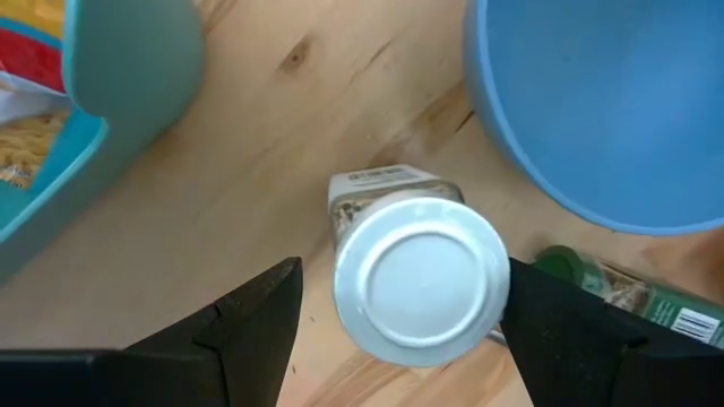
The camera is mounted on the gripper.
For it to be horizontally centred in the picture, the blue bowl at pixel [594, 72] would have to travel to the left.
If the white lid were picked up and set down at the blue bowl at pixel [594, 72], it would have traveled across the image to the right.
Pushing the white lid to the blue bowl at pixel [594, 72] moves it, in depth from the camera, farther
